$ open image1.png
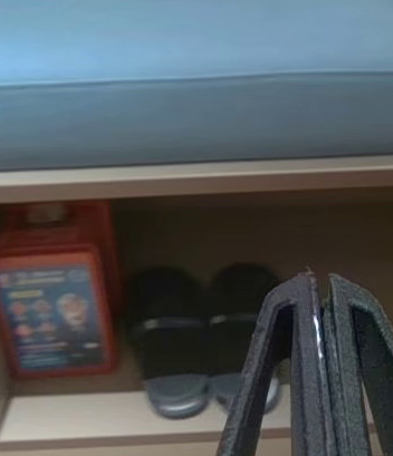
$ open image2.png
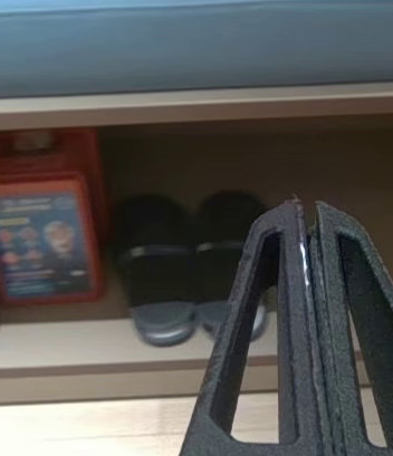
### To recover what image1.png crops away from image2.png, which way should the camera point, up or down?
down

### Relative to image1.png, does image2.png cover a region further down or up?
down

